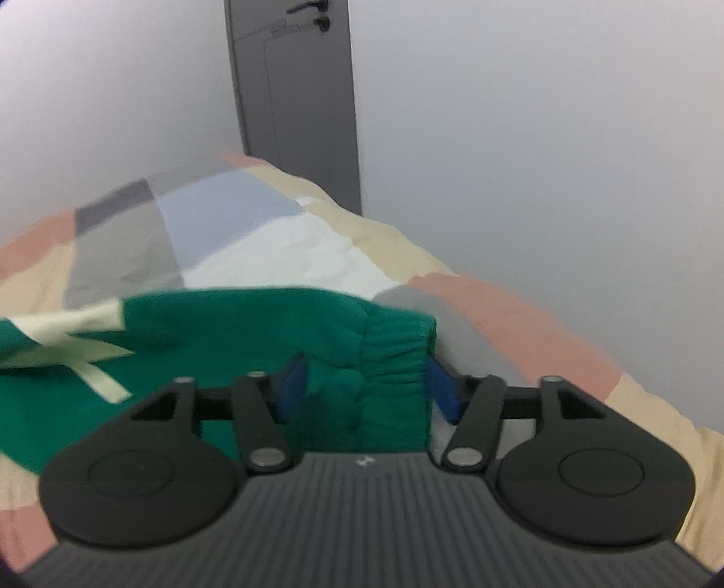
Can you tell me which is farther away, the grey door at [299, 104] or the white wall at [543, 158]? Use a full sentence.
When the grey door at [299, 104] and the white wall at [543, 158] are compared by camera distance, the farther is the grey door.
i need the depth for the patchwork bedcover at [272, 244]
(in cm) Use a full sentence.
The estimated depth of the patchwork bedcover at [272, 244] from the camera is 33.2 centimetres.
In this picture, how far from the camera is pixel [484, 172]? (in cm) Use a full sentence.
By my estimate, pixel [484, 172] is 71.9 centimetres from the camera.
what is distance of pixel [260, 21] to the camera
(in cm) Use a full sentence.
The distance between the lens and pixel [260, 21] is 102.3 centimetres.
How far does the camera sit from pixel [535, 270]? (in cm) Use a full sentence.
The range from the camera to pixel [535, 270] is 72.1 centimetres.
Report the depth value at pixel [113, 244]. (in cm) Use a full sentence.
The camera's distance to pixel [113, 244] comes out to 37.0 centimetres.
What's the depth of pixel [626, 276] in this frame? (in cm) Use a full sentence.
Pixel [626, 276] sits 54.2 centimetres from the camera.
